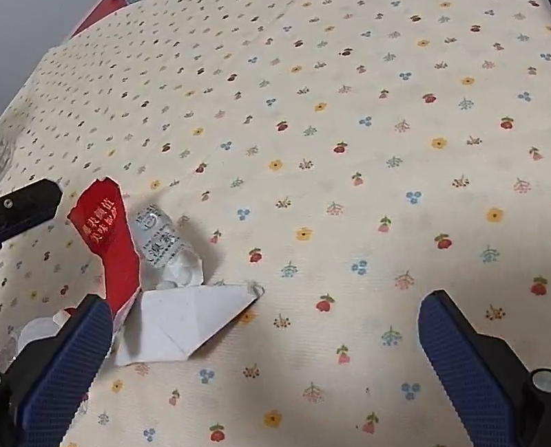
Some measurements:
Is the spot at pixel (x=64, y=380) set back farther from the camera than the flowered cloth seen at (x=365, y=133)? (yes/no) No
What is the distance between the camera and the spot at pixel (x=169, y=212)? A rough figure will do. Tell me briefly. About 253 mm.
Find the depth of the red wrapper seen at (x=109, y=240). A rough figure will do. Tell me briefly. Estimated at 226 mm.
